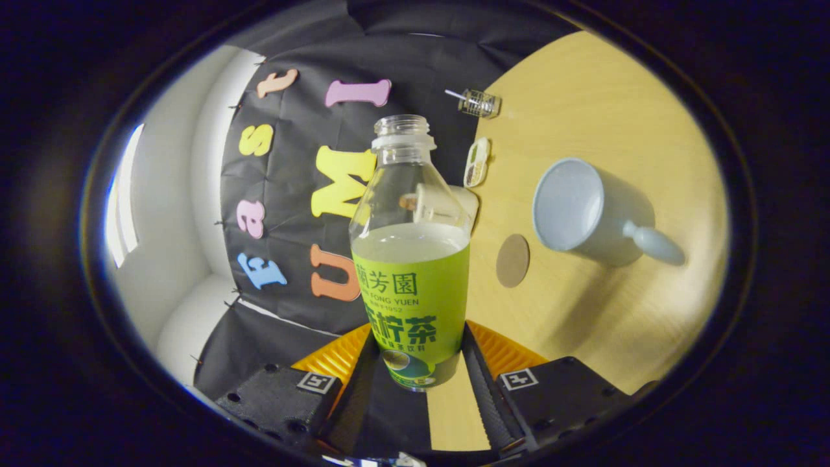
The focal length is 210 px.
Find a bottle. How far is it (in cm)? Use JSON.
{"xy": [410, 224], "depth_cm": 8.8}
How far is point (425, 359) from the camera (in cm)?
10.2
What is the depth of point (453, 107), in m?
0.657
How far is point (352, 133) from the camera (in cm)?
70.2
